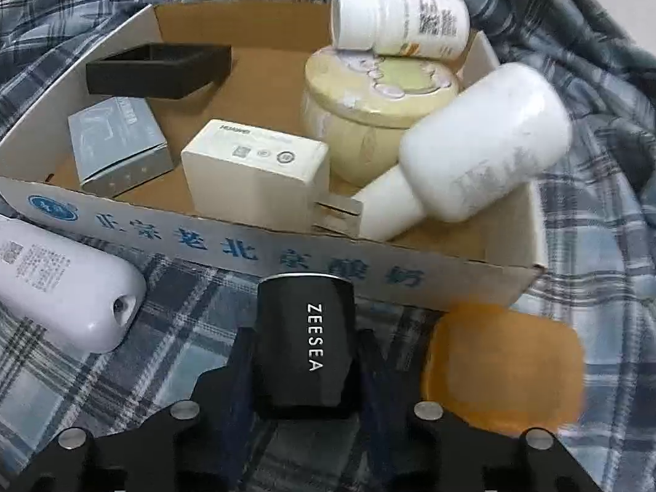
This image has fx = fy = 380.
With x growing to the right, is centre_x minus the large white bottle seen at [474, 151]'s x less than zero? Answer in JSON.
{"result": "yes"}
If a zoomed-in crop is centered on the glossy black cylinder seen at [305, 342] and I want it on the large white bottle seen at [474, 151] instead, which way do I slide the crop, left or right? Answer in JSON.
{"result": "right"}
Numbering them 1 and 2 from the left in this photo, which gets number 1, the small white pill bottle seen at [400, 19] or the white charger block seen at [253, 182]? Answer in JSON.
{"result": "the white charger block"}
Within the frame, could more equal-width items be lined up side by side to the right of the translucent orange case seen at [505, 373] than to its left? Answer in JSON.
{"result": "no"}
Is the horizontal gap from the shallow cardboard box seen at [517, 225] to the right edge bigger than half the image width? Answer in JSON.
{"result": "no"}
